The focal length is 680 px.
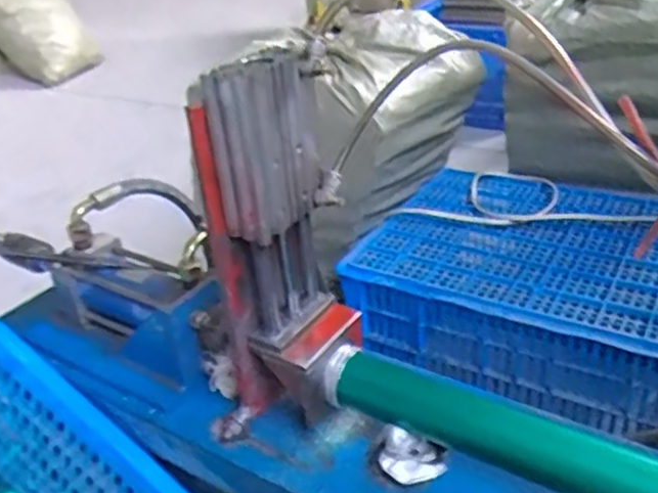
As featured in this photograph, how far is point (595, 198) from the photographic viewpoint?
3.914 feet

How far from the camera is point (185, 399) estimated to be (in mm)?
681

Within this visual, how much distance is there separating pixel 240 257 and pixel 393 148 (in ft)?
1.710

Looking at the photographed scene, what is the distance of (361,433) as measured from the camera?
24.95 inches

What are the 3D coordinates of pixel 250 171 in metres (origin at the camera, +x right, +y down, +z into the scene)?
(-0.058, -0.056, 0.504)

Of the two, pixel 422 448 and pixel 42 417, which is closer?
pixel 422 448

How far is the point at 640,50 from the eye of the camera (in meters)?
1.009

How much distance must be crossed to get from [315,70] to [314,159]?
0.265 feet

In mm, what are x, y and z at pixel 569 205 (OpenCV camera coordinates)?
(431, -74, 1195)

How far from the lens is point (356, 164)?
967 millimetres

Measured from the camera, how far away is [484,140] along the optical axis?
235.9 centimetres

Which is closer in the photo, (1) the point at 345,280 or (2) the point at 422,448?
(2) the point at 422,448

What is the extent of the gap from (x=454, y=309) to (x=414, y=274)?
0.305 ft

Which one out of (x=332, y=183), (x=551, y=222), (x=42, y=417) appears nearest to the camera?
(x=332, y=183)

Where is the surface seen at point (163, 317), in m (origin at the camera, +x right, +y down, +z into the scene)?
(-0.154, 0.066, 0.636)

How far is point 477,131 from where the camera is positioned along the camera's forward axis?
245.1 centimetres

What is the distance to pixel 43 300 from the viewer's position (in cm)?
82.6

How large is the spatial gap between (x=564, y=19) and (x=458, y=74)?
0.627 ft

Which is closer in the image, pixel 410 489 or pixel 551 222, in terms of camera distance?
pixel 410 489

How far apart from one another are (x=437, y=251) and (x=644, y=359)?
360 millimetres

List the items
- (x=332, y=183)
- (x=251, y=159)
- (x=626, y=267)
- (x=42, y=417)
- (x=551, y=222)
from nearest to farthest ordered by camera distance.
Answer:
(x=251, y=159) → (x=332, y=183) → (x=42, y=417) → (x=626, y=267) → (x=551, y=222)

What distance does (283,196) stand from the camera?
0.534 m

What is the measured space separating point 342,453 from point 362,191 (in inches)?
20.44
